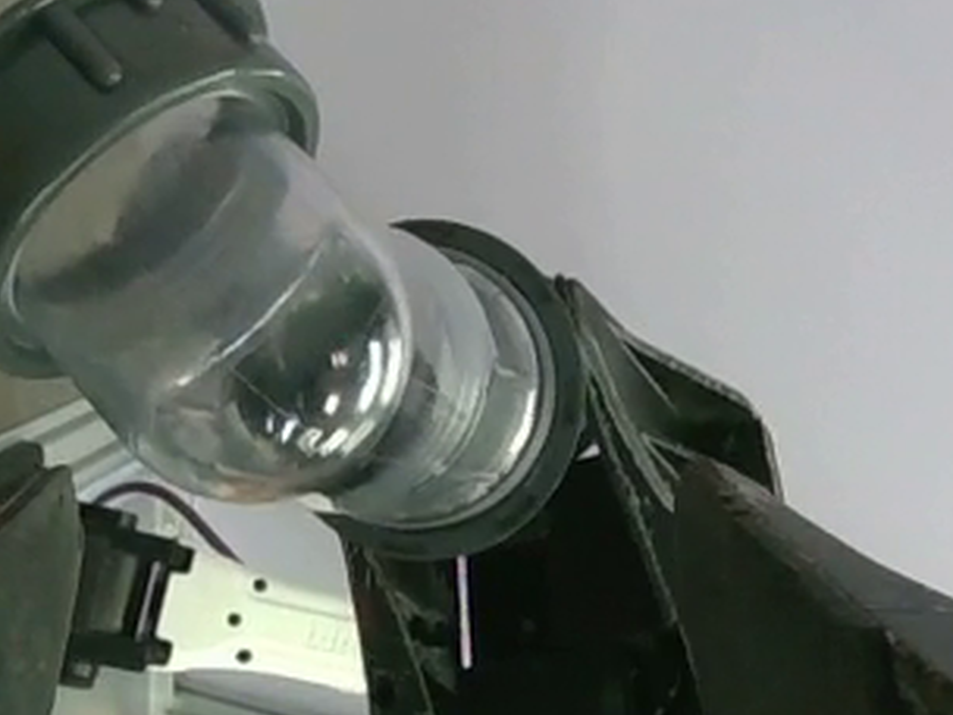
- I need the width of the translucent tube located at <280, 349>.
- 4.4 cm
- Tell me how far it is between the dark grey fitting located at <108, 208> and the translucent tube located at <280, 349>.
- 3.0 cm
- Distance of the dark grey fitting located at <108, 208> from the lens?
- 16.3 cm
